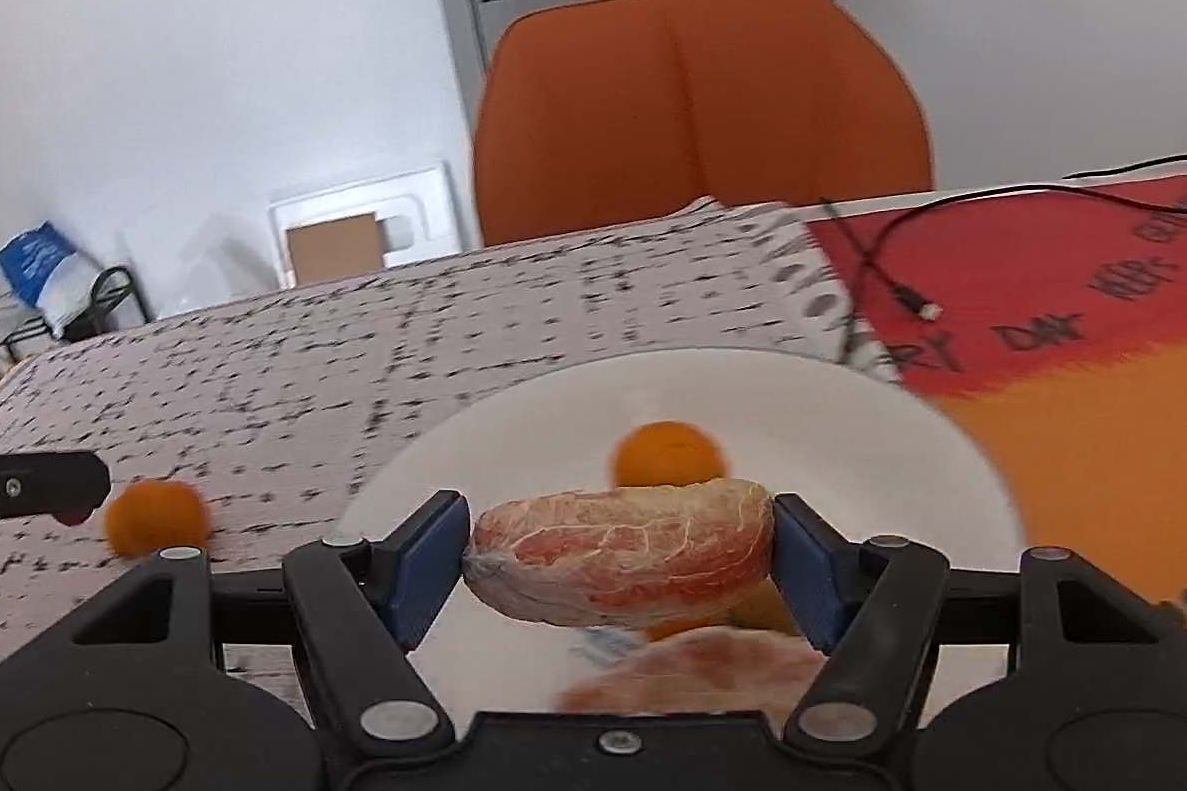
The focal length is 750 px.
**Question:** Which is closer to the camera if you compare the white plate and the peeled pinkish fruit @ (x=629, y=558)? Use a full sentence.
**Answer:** Comparing the white plate with the peeled pinkish fruit @ (x=629, y=558), the nearer to the camera is the peeled pinkish fruit.

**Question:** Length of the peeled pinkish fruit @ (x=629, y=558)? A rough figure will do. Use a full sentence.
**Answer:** The estimate for the length of the peeled pinkish fruit @ (x=629, y=558) is 5cm.

